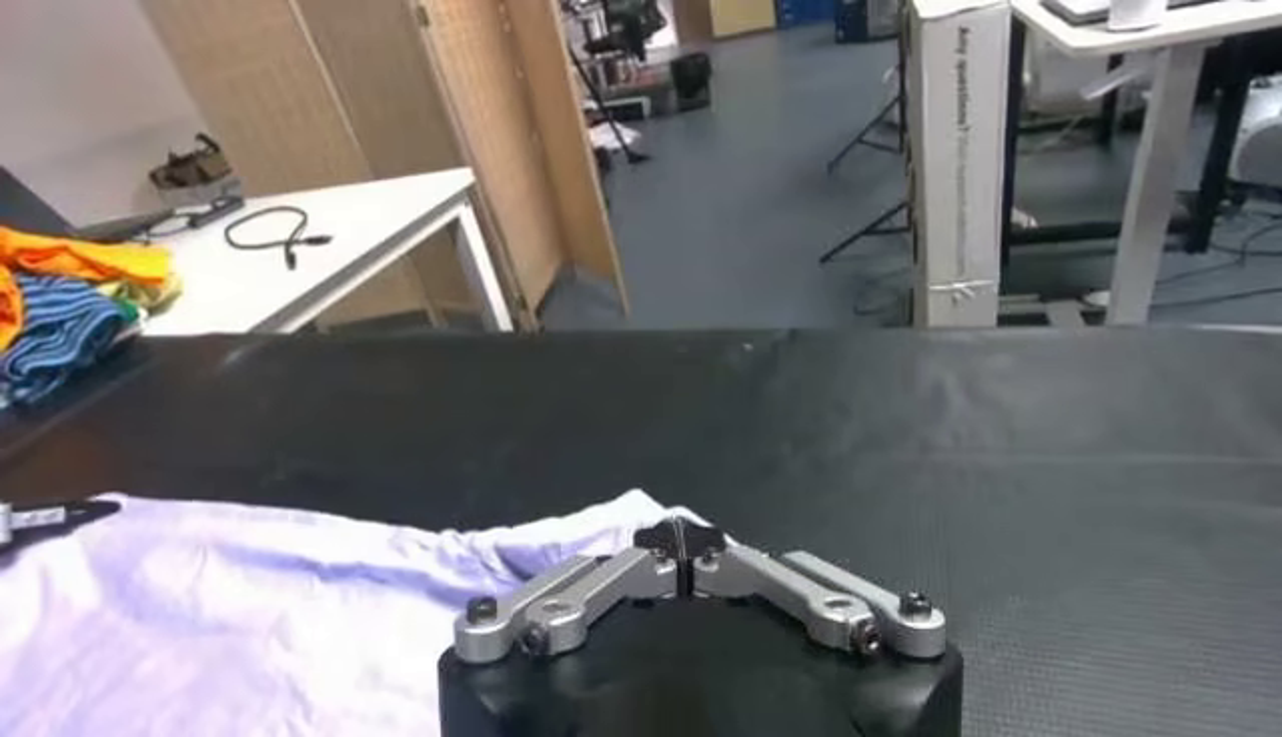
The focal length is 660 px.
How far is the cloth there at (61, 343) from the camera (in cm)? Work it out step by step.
Actual size ≈ 13.4 cm
Opposite edges: (51, 391), (75, 279)
Apparent size = √((75 - 51)² + (391 - 279)²) = 115 px
Depth = focal length × actual size / apparent size = 660 × 13.4 / 115 = 76.9 cm
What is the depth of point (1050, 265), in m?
2.021
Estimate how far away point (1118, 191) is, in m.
2.277
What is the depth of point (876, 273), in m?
2.186
